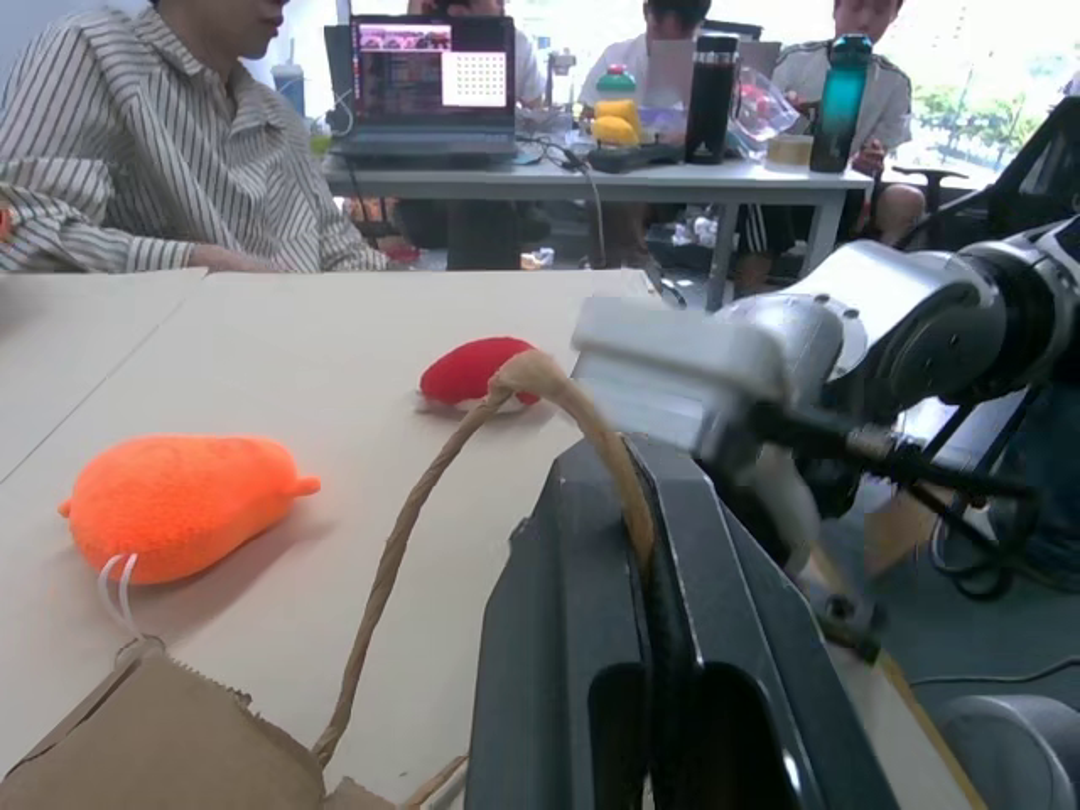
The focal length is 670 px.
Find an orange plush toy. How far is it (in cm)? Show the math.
Pixel: (162, 505)
Endpoints: (159, 435), (220, 558)
Size in pixels = √((220 - 159)² + (558 - 435)²) = 137 px
Actual size ≈ 6.4 cm
Distance from the camera = focal length × actual size / size in pixels = 670 × 6.4 / 137 = 31.3 cm
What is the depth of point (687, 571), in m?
0.064
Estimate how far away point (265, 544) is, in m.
0.322
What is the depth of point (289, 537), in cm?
32.8
